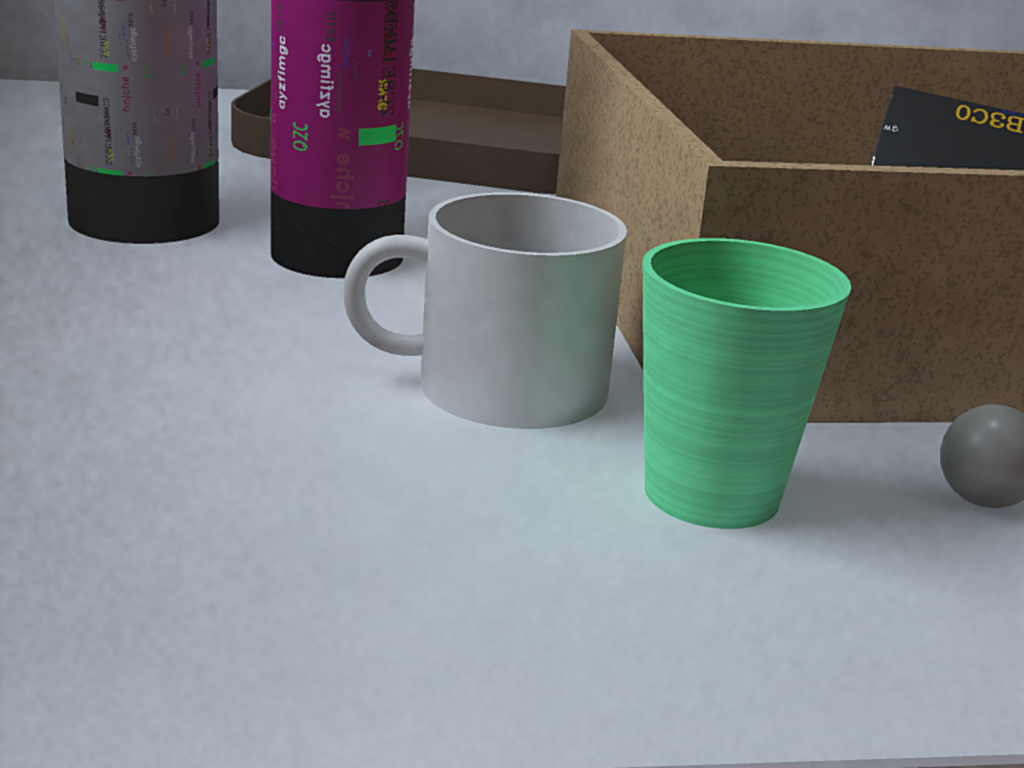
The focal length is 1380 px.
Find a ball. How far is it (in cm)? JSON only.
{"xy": [986, 456], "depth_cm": 55.1}
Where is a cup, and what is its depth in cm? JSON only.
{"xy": [731, 373], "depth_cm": 50.5}
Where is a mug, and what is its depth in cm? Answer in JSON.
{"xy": [507, 307], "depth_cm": 58.5}
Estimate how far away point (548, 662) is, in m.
0.45
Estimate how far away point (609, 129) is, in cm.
74.7
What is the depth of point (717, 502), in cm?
53.5
